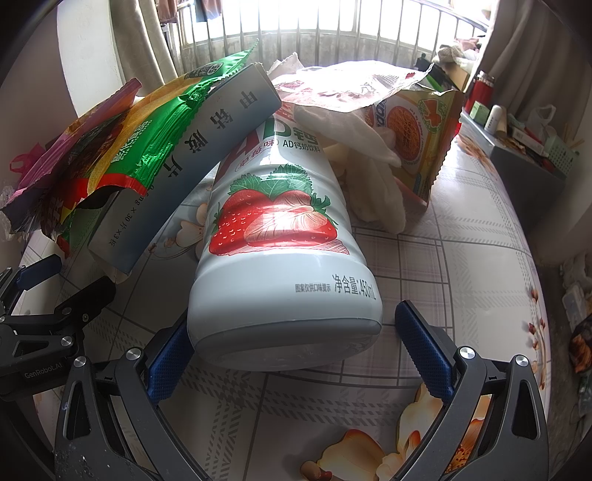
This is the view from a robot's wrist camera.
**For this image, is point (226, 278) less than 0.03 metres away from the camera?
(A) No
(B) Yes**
(A) No

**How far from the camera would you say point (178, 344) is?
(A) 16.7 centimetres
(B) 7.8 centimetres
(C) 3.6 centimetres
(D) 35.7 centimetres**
(B) 7.8 centimetres

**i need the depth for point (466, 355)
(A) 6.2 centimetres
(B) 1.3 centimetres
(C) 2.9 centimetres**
(A) 6.2 centimetres

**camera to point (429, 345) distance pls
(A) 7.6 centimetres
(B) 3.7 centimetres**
(A) 7.6 centimetres

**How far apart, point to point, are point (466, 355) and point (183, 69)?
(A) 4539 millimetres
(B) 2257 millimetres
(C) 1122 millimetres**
(B) 2257 millimetres

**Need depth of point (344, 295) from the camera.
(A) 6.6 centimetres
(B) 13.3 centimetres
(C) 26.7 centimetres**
(A) 6.6 centimetres

